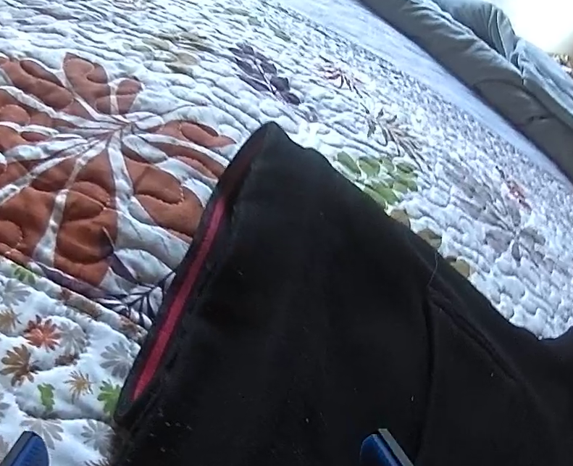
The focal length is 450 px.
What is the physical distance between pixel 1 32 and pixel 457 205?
0.38m

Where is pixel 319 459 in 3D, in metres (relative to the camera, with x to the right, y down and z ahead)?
(0.012, 0.066, 0.121)

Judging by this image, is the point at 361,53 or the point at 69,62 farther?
the point at 361,53

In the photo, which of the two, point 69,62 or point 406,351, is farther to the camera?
point 69,62

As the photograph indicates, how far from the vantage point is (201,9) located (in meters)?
0.42

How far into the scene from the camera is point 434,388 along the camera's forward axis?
167 mm

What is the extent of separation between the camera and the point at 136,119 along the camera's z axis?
22.5 centimetres

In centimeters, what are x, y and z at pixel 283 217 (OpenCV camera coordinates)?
(-0.1, -0.5, 15.4)

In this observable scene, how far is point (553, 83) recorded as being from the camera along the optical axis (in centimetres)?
95.0

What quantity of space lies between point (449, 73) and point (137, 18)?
82.2 cm

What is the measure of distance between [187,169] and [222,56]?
17.3cm

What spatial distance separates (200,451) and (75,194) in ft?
0.41

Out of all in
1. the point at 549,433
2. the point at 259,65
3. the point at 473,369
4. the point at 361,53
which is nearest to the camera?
the point at 473,369

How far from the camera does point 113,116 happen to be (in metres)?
0.22

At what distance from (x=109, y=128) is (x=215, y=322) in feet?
0.47

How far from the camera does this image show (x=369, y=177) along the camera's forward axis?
33.0 cm

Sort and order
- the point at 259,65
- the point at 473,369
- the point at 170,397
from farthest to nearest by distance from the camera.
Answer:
the point at 259,65
the point at 473,369
the point at 170,397

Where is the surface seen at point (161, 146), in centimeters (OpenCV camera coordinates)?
(-6.2, -4.6, 22.0)

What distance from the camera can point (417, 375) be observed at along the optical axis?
0.546 feet

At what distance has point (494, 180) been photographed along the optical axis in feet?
1.72

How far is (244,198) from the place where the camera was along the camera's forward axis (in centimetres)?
14.9

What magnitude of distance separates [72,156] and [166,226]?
2.29 inches

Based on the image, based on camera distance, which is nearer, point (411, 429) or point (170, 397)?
point (170, 397)
